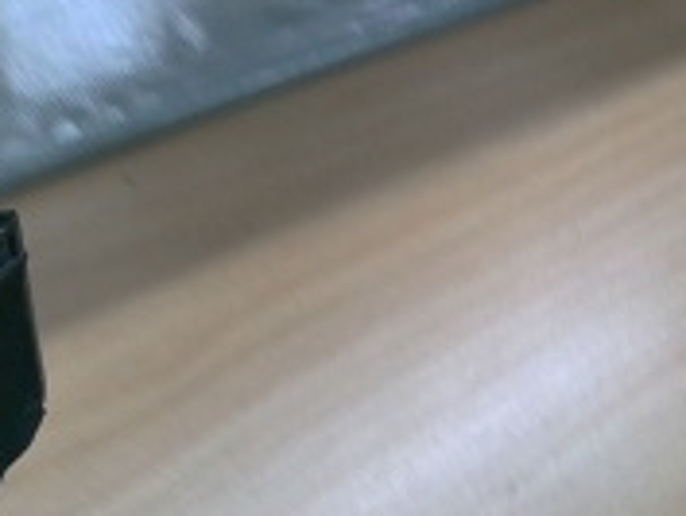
**Question:** Would you say point (56, 498) or point (509, 246) is farther from the camera?
A: point (509, 246)
B: point (56, 498)
**Answer:** A

**Question:** Along the viewing direction, how far away is point (517, 417)?
A: 11.1 centimetres
B: 20.6 centimetres
C: 38.2 centimetres
**Answer:** B

**Question:** Point (509, 246) to point (323, 250), how far?
A: 5.4 centimetres
B: 2.7 centimetres
C: 10.8 centimetres
**Answer:** A

**Question:** Which one is more distant from the lens: point (222, 409) or point (323, 250)?
A: point (323, 250)
B: point (222, 409)
**Answer:** A

**Question:** What's the range from the camera to point (94, 386)?
A: 21.2 centimetres
B: 10.3 centimetres
C: 5.0 centimetres
D: 2.4 centimetres
**Answer:** A

